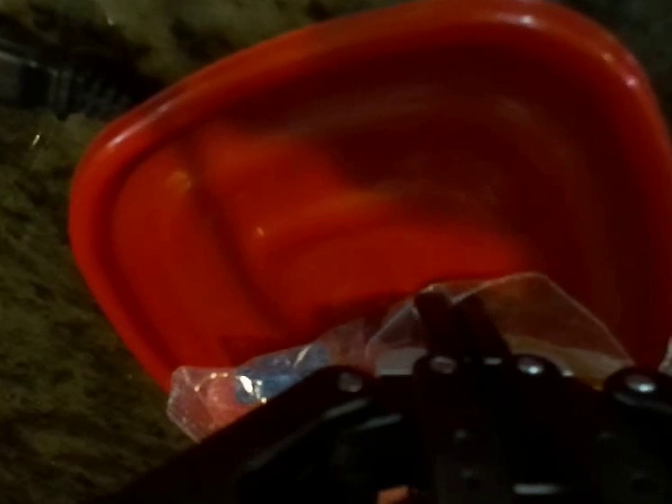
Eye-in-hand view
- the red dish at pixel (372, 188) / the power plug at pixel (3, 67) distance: 10 cm.
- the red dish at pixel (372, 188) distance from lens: 18 cm.
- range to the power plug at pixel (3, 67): 16 cm.
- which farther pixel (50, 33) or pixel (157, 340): Pixel (157, 340).
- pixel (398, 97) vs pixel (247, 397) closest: Pixel (398, 97).
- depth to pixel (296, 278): 20 cm.
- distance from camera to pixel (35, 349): 24 cm.
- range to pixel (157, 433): 26 cm.
